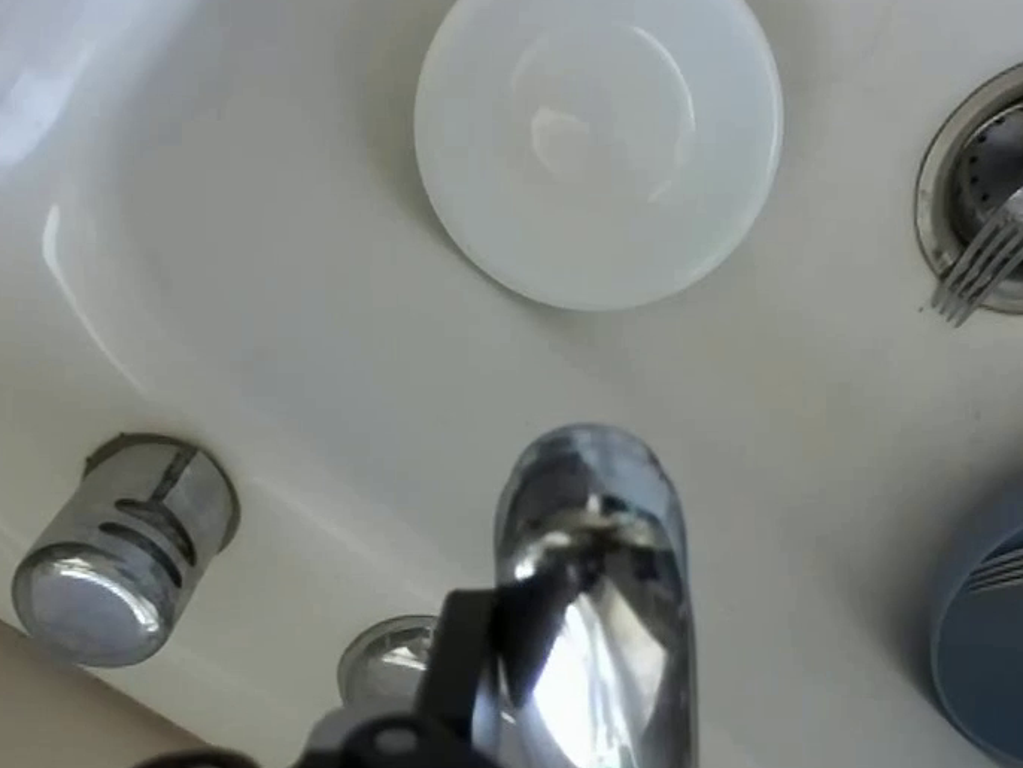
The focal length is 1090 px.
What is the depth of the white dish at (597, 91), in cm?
40.6
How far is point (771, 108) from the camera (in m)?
0.41
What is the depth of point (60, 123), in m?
0.27
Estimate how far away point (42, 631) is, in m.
0.28
